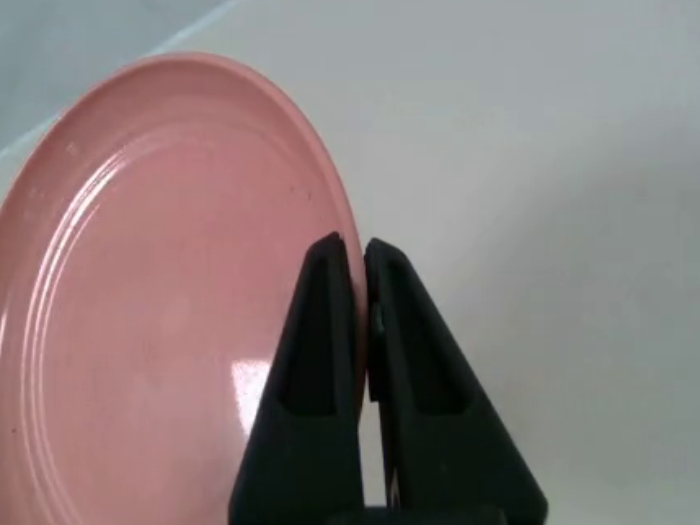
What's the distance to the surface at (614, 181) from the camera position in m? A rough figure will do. 0.28
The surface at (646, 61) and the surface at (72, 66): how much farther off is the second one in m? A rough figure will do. 0.46
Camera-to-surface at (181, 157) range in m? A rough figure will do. 0.16
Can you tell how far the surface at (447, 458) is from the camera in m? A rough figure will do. 0.07
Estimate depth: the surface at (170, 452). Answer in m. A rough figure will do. 0.15
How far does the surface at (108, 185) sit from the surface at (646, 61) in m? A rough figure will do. 0.29
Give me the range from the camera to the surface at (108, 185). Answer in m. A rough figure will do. 0.17
